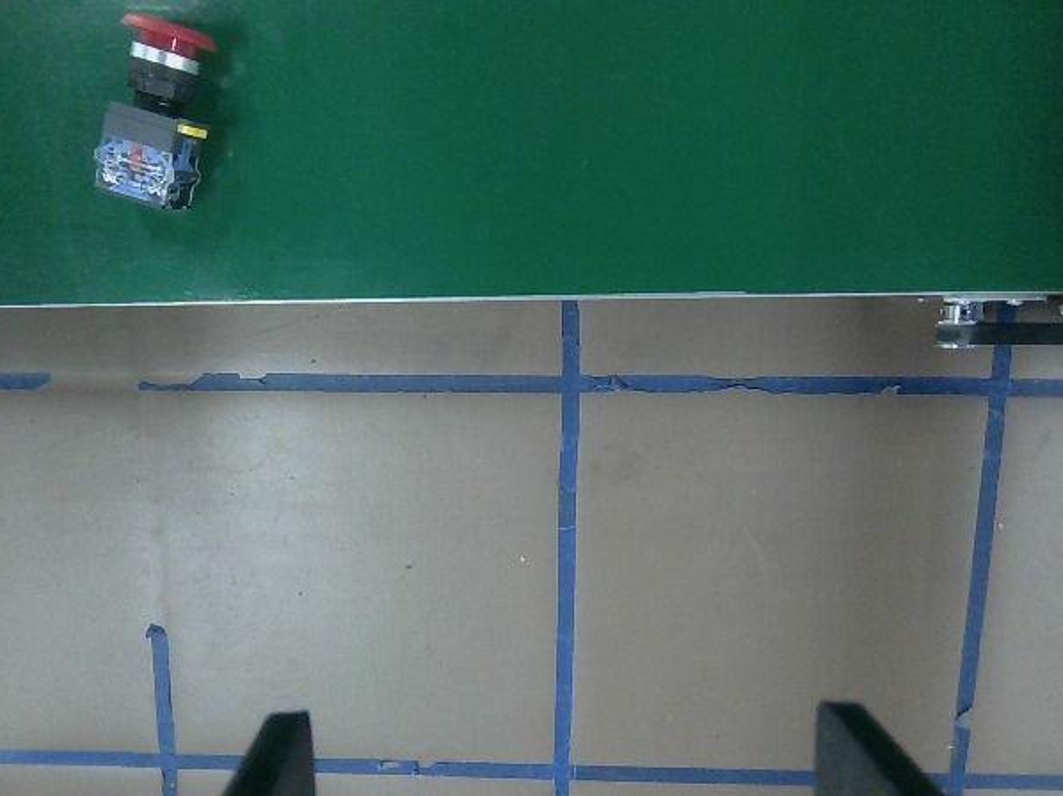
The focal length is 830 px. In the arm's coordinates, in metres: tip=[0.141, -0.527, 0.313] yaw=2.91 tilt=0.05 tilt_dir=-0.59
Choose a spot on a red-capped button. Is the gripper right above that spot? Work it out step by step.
Red-capped button: pixel (160, 34)
Going straight down, the gripper lands at: (543, 473)
Error right in the image ≈ -0.169 m
Error up in the image ≈ 0.217 m
Image right, in the arm's axes = (cos(yaw), sin(yaw)) = (cos(2.91), sin(2.91)) = (-0.973, 0.230)
Image up, in the arm's axes = (-sin(yaw), cos(yaw)) = (-0.230, -0.973)
Move = error right · image right + error up · image up = -0.169 · (-0.973, 0.230) + 0.217 · (-0.230, -0.973) = (0.115, -0.250) m
New position = tip + move = (0.141, -0.527) + (0.115, -0.250) = (0.256, -0.777) m
Distance to move = √(0.115² + (-0.250)²) = 0.275 m
Lined up (within 0.02 m)? 0.275 ≥ 0.02, so no
